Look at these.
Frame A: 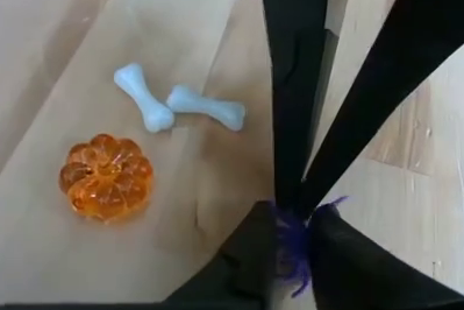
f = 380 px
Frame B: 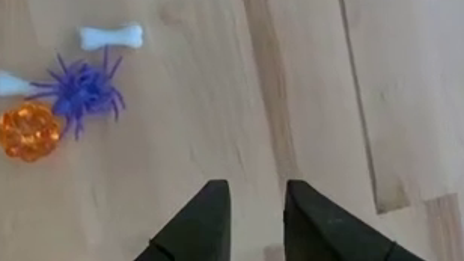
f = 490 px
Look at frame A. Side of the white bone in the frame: left.
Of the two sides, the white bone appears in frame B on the left.
